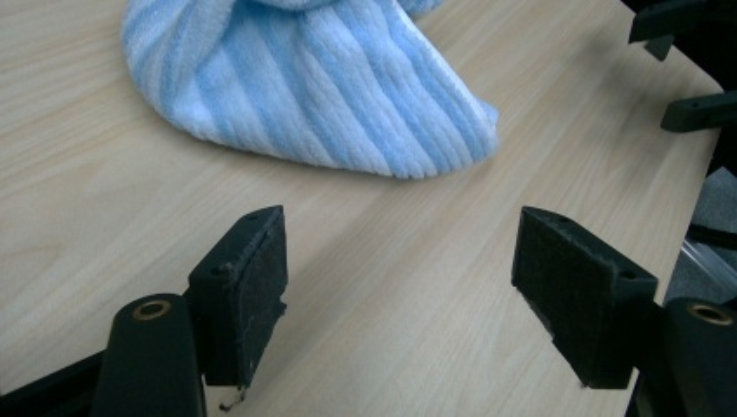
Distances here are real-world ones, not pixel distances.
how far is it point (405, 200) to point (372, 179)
Around 2.0 cm.
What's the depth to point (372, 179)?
Around 19.8 cm.
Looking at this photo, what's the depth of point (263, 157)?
Around 18.3 cm.
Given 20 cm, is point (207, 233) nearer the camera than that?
Yes.
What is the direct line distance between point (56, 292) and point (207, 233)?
Around 5.5 cm.
